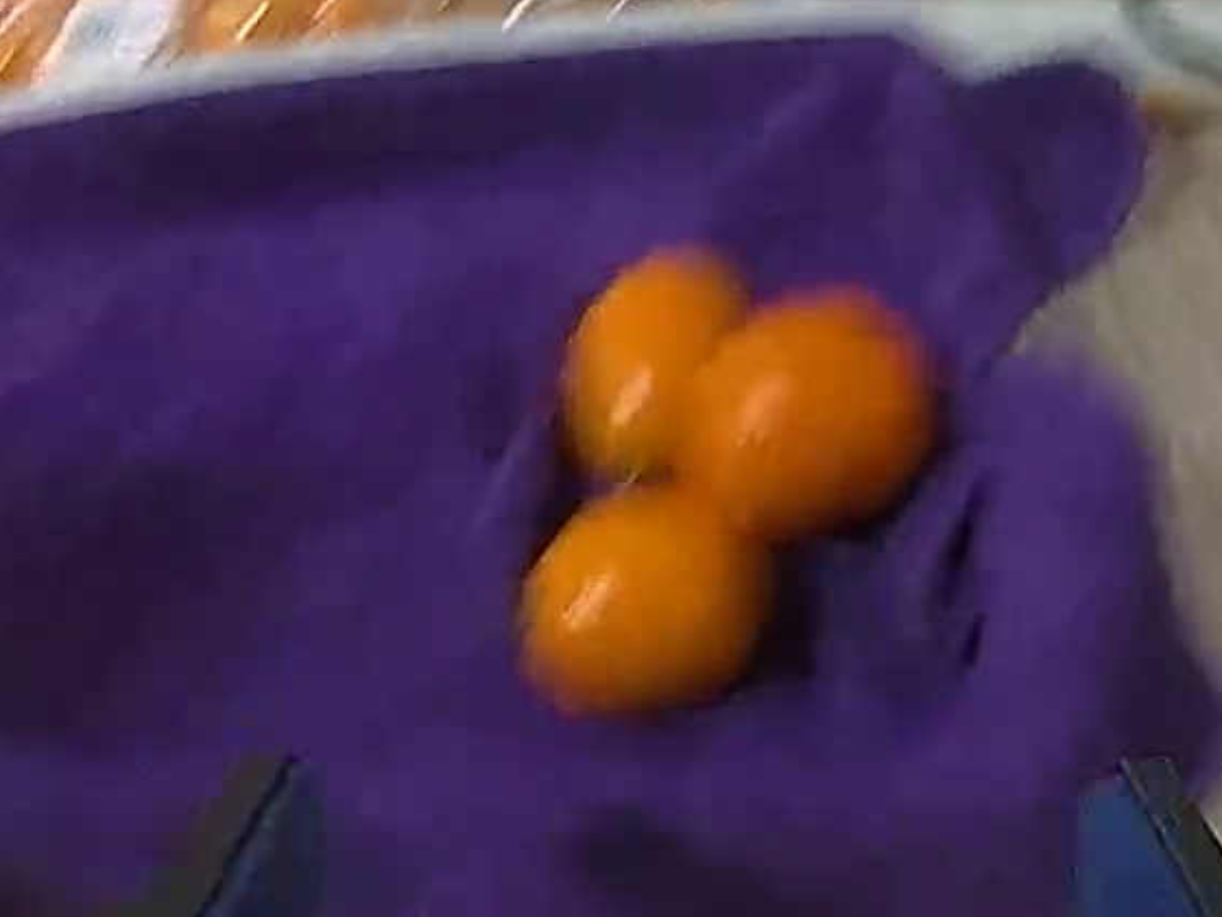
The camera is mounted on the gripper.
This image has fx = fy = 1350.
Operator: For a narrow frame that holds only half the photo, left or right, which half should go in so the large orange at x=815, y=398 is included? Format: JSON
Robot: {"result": "right"}
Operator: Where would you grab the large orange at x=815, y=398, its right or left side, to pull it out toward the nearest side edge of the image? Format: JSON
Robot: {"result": "right"}
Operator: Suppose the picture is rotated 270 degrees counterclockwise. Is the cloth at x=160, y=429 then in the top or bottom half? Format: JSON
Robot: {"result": "top"}
